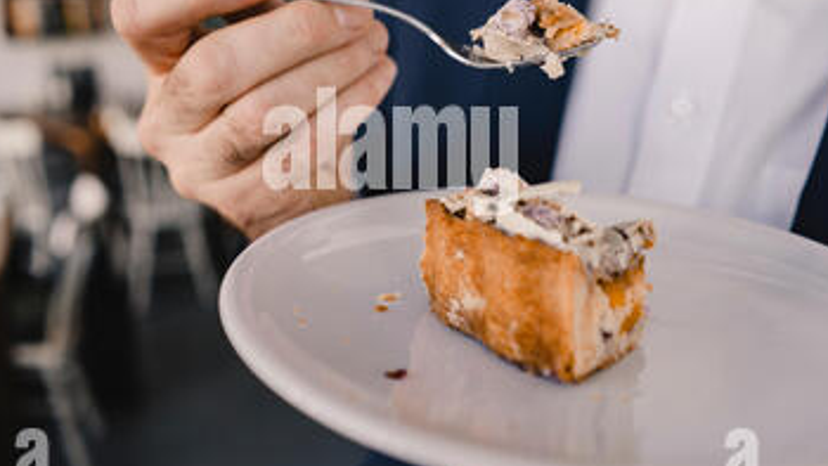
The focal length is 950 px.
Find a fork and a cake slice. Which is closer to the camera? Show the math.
Fork: pixel (448, 48), depth ≈ 31.1 cm
Cake slice: pixel (535, 275), depth ≈ 27.9 cm
Compare the depths: 27.9 < 31.1
Answer: cake slice
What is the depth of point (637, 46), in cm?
38.2
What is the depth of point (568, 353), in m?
0.262
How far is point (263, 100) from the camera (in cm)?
28.9
